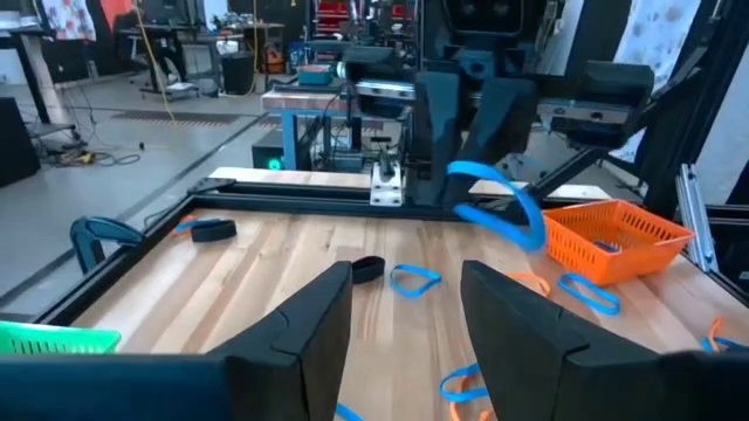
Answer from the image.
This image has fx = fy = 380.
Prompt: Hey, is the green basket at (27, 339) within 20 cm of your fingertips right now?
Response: No.

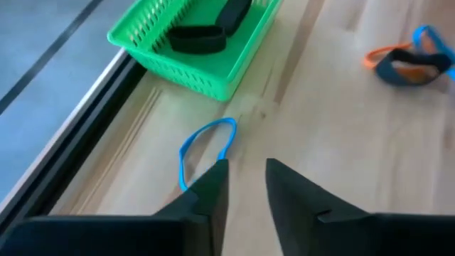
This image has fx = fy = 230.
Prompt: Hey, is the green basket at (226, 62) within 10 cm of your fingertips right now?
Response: No.

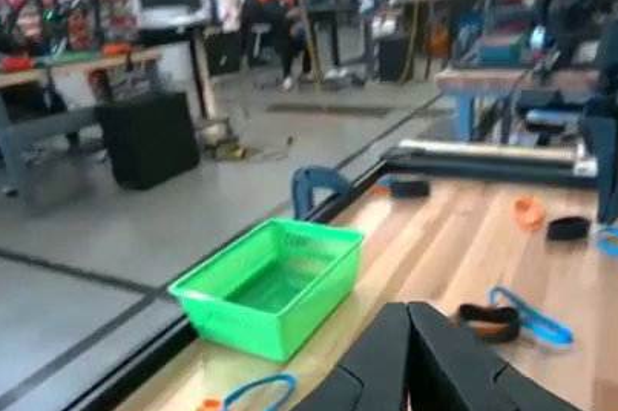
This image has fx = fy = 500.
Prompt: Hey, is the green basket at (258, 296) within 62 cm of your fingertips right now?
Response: Yes.

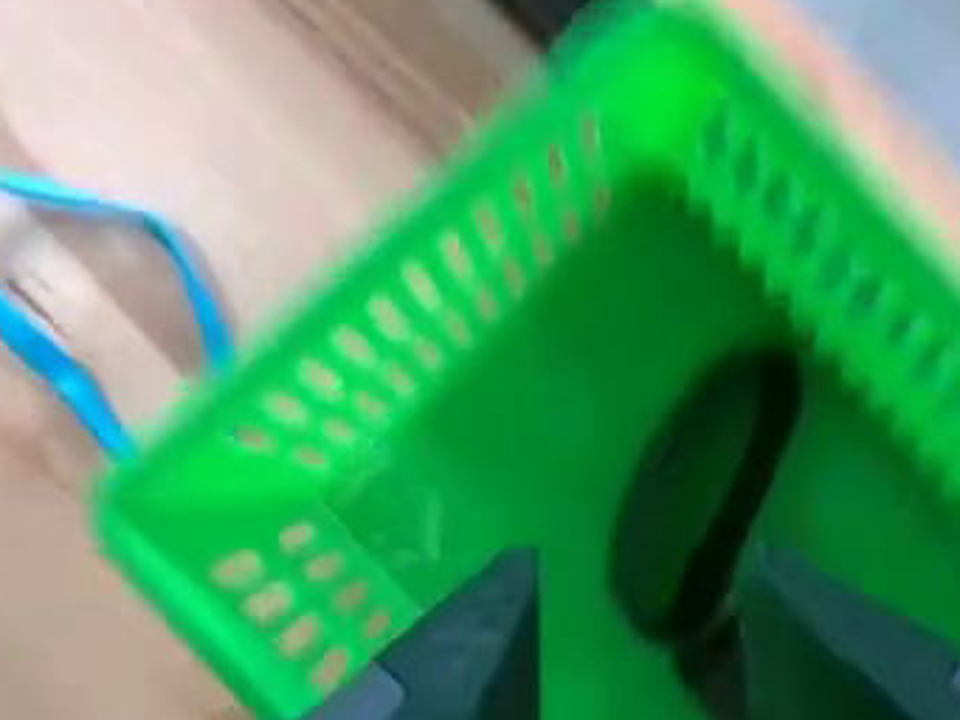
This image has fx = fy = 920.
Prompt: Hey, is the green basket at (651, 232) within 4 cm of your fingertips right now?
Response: No.

